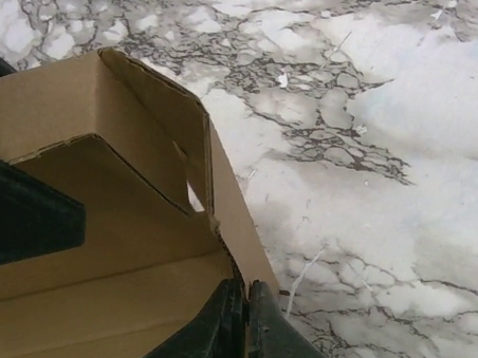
**Question:** Does the hand's line of travel pass the box at <85, 119> at a distance of 3 centimeters or less?
**Answer:** no

**Question:** What distance separates the box at <85, 119> from the camera? Round it. Reply in plain English.
**Answer:** Its depth is about 10 centimeters.

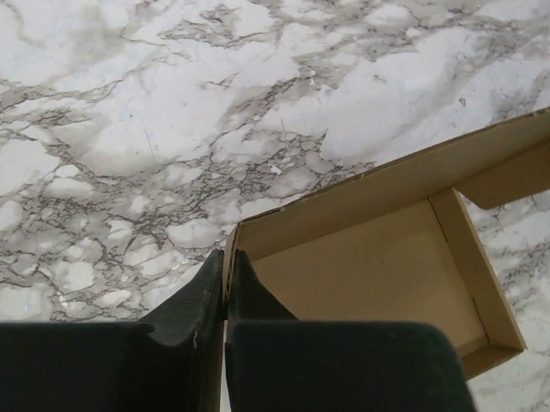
**Question:** What distance separates the box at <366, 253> from the camera? Round it. Reply in plain English.
**Answer:** Its depth is about 29 centimeters.

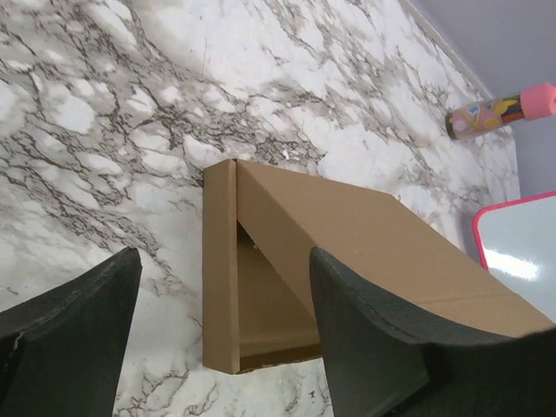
**Question:** What distance separates the box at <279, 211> from the camera? Round it. Reply in plain English.
**Answer:** Its depth is about 22 centimeters.

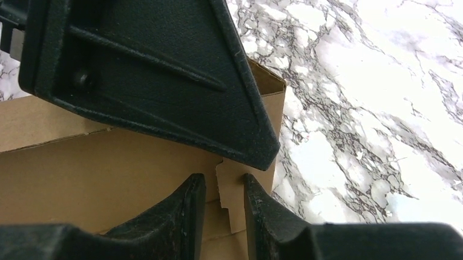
**Question:** What distance separates the box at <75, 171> from the camera? Round it. Reply in plain English.
**Answer:** Its depth is about 12 centimeters.

